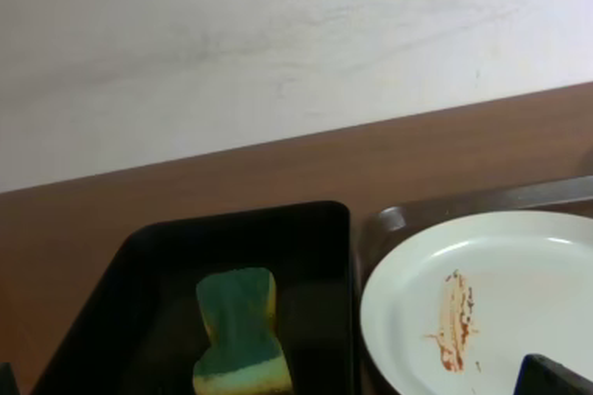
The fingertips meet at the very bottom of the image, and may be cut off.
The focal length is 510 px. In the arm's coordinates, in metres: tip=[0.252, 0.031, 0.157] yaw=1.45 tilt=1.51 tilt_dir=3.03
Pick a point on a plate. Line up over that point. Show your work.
Plate: at (506, 285)
Where the gripper would land: below the picture
Error right in the picture ≈ 0.121 m
Error up in the picture ≈ 0.198 m
Picture right, in the arm's axes = (cos(yaw), sin(yaw)) = (cos(1.45), sin(1.45)) = (0.121, 0.993)
Picture up, in the arm's axes = (-sin(yaw), cos(yaw)) = (-0.993, 0.121)
Move = error right × picture right + error up × picture up = 0.121 × (0.121, 0.993) + 0.198 × (-0.993, 0.121) = (-0.182, 0.144) m
New position = tip + move = (0.252, 0.031) + (-0.182, 0.144) = (0.070, 0.175) m
Length of the move = √((-0.182)² + 0.144²) = 0.232 m
Lined up before moving (within 0.02 m)? 0.232 ≥ 0.02, so no
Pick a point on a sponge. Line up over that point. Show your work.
Sponge: at (240, 370)
Where the gripper would land: below the picture
Error right in the picture ≈ -0.052 m
Error up in the picture ≈ 0.144 m
Picture right, in the arm's axes = (cos(yaw), sin(yaw)) = (cos(1.45), sin(1.45)) = (0.121, 0.993)
Picture up, in the arm's axes = (-sin(yaw), cos(yaw)) = (-0.993, 0.121)
Move = error right × picture right + error up × picture up = -0.052 × (0.121, 0.993) + 0.144 × (-0.993, 0.121) = (-0.149, -0.034) m
New position = tip + move = (0.252, 0.031) + (-0.149, -0.034) = (0.103, -0.003) m
Length of the move = √((-0.149)² + (-0.034)²) = 0.153 m
Lined up before moving (within 0.02 m)? 0.153 ≥ 0.02, so no
